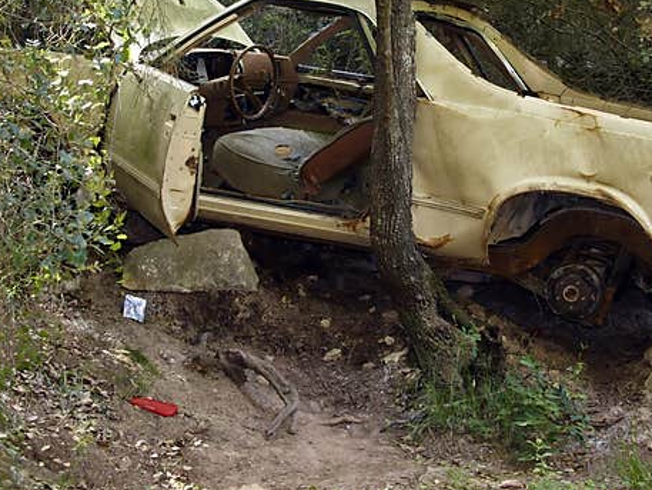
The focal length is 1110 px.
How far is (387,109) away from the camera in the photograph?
582cm

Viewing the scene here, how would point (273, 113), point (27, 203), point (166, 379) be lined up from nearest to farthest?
point (27, 203), point (166, 379), point (273, 113)

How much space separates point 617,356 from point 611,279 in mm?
475

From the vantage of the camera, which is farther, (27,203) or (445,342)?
(445,342)

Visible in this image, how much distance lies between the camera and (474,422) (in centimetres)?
541

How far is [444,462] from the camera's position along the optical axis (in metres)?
5.13

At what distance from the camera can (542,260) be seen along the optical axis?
6.25 meters

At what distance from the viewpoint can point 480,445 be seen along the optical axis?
17.5 ft

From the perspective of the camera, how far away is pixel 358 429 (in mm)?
5614

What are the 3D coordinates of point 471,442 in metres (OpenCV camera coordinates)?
(0.70, 0.94, 5.37)

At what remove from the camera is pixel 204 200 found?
6520 millimetres

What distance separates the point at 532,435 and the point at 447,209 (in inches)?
53.5

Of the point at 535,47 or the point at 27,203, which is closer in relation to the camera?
the point at 27,203

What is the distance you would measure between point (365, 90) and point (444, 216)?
1405 millimetres

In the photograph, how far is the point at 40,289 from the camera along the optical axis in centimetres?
463

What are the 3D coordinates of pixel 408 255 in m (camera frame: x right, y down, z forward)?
(0.44, 0.05, 5.95)

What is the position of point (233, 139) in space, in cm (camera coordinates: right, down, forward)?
(-57, -65, 679)

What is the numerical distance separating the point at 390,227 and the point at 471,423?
45.0 inches

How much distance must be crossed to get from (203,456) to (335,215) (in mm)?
1824

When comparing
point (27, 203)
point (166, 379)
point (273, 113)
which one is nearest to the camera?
point (27, 203)

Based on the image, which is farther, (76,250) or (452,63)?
(452,63)

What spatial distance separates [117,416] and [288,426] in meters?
0.85

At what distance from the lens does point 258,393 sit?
583cm
